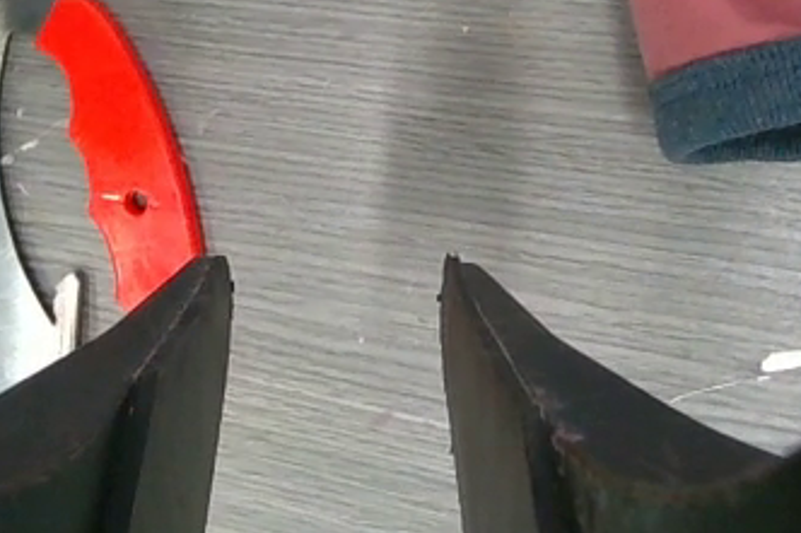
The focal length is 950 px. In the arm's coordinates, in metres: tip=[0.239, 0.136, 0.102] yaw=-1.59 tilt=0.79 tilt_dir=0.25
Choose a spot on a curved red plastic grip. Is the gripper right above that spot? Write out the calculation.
Curved red plastic grip: pixel (121, 126)
Spot straight below the gripper: (434, 196)
Error right in the image ≈ -0.082 m
Error up in the image ≈ 0.016 m
Image right, in the arm's axes = (cos(yaw), sin(yaw)) = (cos(-1.59), sin(-1.59)) = (-0.019, -1.000)
Image up, in the arm's axes = (-sin(yaw), cos(yaw)) = (1.000, -0.019)
Move = error right × image right + error up × image up = -0.082 × (-0.019, -1.000) + 0.016 × (1.000, -0.019) = (0.018, 0.082) m
Target = tip + move = (0.239, 0.136) + (0.018, 0.082) = (0.257, 0.218) m
Length of the move = √(0.018² + 0.082²) = 0.084 m
Lined up (within 0.02 m)? 0.084 ≥ 0.02, so no
